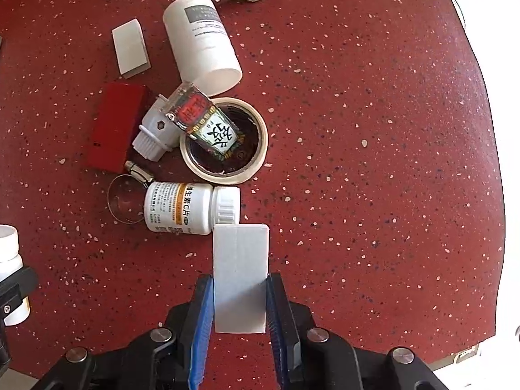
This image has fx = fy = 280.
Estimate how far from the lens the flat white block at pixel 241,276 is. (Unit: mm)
117 millimeters.
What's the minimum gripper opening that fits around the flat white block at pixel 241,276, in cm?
2.3 centimeters.
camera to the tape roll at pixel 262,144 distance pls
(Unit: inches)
7.7 inches.
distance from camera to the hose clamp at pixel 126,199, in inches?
8.6 inches.
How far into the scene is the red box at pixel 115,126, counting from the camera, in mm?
206 millimeters.
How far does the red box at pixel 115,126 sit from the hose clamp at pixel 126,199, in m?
0.061 meters.
